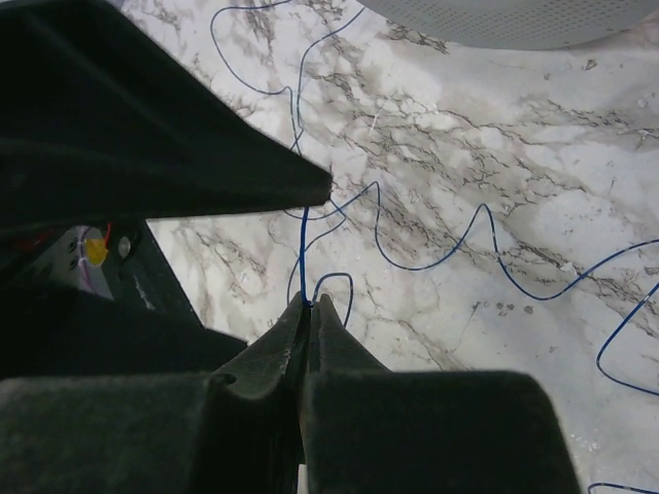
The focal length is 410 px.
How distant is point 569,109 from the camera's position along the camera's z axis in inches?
10.51

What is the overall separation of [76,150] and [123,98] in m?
0.02

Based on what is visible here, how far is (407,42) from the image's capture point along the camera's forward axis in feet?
1.12

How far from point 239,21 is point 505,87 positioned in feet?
1.09

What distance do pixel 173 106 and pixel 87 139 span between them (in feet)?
0.10

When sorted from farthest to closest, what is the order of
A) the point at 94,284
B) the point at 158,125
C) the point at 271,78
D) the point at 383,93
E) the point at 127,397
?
the point at 94,284 > the point at 271,78 > the point at 383,93 > the point at 158,125 > the point at 127,397

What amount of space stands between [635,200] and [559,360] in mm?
111

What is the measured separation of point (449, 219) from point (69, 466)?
304 millimetres

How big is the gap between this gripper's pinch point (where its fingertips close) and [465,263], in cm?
18.5

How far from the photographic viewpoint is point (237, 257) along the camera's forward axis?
446 mm

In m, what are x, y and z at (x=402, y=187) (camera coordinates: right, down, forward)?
(0.057, -0.052, 0.335)

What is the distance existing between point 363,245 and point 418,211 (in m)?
0.06

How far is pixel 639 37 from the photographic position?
24.7 cm

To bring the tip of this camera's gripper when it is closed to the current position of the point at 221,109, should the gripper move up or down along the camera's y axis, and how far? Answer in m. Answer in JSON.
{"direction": "up", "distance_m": 0.059}

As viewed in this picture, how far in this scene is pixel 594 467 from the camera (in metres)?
0.25

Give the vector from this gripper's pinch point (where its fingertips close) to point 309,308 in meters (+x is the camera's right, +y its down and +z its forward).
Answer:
(-0.001, -0.001, -0.023)

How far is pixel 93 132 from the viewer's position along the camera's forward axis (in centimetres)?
8.4

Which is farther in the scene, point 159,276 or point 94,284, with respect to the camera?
point 94,284

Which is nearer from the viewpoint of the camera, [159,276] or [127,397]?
[127,397]

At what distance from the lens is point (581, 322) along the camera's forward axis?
10.09 inches

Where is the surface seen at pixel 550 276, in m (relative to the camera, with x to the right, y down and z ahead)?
(0.145, 0.018, 0.268)

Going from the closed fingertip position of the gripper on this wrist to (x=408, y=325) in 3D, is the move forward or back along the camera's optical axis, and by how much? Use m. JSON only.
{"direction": "forward", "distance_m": 0.176}

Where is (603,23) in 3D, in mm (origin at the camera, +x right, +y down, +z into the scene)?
(154, -129, 227)

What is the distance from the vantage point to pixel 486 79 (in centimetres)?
30.1

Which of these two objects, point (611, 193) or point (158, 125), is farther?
point (611, 193)

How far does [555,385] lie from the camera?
26.2cm

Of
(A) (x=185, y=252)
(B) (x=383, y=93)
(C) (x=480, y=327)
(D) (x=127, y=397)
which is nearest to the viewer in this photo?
(D) (x=127, y=397)
